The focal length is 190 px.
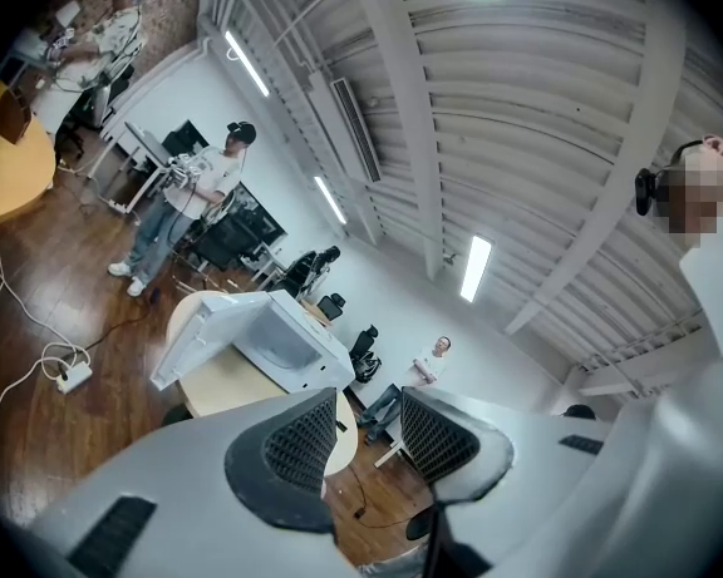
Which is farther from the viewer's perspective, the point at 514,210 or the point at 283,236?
the point at 283,236

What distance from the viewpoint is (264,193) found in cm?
371.7

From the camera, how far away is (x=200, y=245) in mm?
1639

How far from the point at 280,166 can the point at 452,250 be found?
3.844 meters

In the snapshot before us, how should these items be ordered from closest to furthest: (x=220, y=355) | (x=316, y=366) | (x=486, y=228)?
(x=220, y=355), (x=316, y=366), (x=486, y=228)

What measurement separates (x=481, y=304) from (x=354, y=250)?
119.53 inches

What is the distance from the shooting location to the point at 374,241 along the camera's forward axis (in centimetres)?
435.5

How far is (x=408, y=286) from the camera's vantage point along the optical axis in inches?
143.46

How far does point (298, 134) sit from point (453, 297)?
443.3 centimetres

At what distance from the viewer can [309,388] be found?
2.200 feet

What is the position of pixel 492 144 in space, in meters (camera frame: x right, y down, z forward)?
(1.136, -1.289, 1.235)

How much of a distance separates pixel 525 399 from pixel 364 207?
14.383 ft

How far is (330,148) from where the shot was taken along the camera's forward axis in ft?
8.561

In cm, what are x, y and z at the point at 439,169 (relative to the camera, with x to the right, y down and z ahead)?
(90.5, -140.9, 192.9)

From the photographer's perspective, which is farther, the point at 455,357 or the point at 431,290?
the point at 431,290

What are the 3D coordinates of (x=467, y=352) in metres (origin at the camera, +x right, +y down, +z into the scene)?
(1.705, 1.026, 2.707)

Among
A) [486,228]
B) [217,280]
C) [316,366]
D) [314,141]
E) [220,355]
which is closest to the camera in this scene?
[220,355]

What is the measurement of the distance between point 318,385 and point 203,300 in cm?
51.8

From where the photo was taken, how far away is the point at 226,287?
8.827ft

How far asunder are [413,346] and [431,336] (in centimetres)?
34.6

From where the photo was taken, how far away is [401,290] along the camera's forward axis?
3660 millimetres

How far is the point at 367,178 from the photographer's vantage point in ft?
8.356

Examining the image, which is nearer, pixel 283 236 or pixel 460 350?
pixel 460 350
